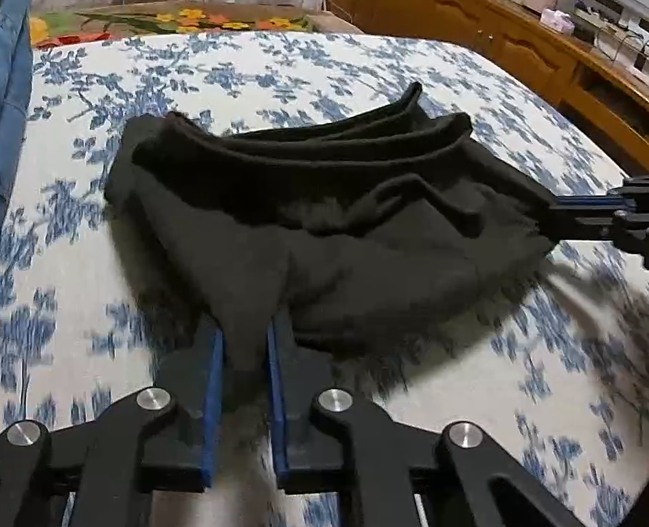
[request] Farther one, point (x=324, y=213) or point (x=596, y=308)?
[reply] Point (x=596, y=308)
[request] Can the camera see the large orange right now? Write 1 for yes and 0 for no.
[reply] 0
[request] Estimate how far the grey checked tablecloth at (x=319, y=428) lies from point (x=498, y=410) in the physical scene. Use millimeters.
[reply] No grey checked tablecloth in this image
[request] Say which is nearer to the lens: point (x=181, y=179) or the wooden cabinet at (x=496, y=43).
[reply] Point (x=181, y=179)
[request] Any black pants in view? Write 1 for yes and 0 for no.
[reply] 1
